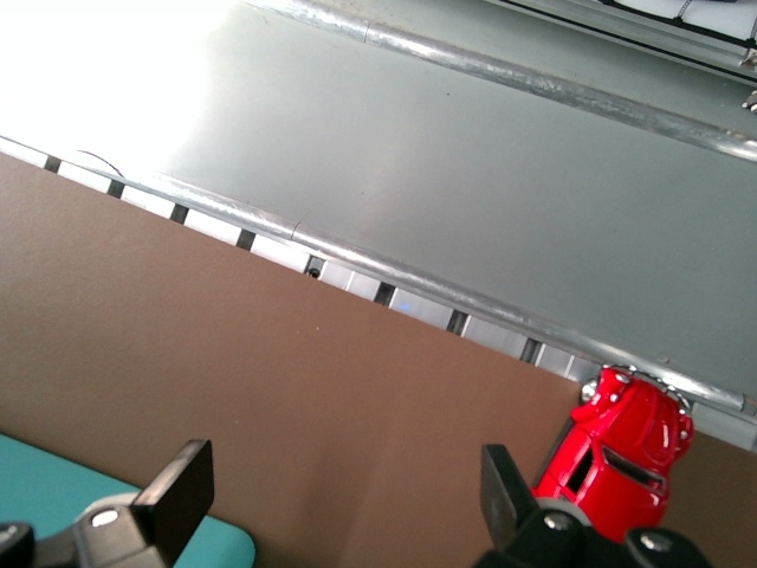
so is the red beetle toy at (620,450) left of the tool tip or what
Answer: nope
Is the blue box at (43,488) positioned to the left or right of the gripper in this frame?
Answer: left
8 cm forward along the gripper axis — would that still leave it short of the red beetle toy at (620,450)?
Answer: nope
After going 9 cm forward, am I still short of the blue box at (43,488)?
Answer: nope
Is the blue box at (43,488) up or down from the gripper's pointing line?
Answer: down
